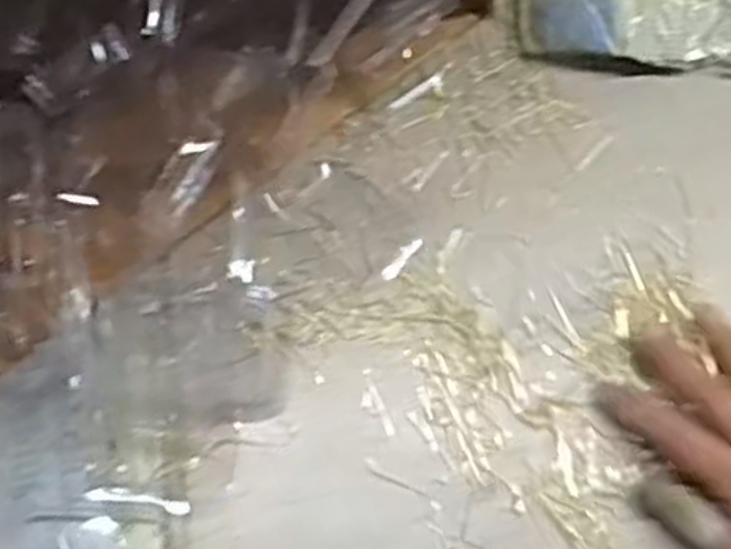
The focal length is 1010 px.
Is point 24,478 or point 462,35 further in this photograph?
point 462,35

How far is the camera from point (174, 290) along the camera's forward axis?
55.5 centimetres

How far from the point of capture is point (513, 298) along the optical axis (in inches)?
21.82

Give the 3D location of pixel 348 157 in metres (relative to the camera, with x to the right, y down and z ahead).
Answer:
(-0.010, -0.069, 0.594)

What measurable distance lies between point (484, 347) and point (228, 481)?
151 millimetres

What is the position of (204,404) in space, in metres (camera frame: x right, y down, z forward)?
(-0.084, 0.067, 0.537)

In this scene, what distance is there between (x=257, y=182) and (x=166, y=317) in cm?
9.0

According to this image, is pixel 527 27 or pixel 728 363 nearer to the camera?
pixel 728 363

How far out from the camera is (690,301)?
0.55m

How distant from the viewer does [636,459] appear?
0.52m

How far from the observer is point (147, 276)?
554 millimetres

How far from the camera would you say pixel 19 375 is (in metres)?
0.54

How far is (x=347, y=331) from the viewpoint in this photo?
55.2 cm

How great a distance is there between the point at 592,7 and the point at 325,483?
0.31 metres

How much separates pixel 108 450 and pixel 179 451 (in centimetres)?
3.6

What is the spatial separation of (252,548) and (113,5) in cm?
29.2

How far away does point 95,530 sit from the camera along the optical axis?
0.52 metres

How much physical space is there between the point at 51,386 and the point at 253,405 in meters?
0.11

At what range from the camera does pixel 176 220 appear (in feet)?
1.87

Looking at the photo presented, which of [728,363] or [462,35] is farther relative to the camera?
[462,35]

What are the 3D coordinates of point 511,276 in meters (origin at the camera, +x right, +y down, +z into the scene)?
(0.081, 0.001, 0.561)
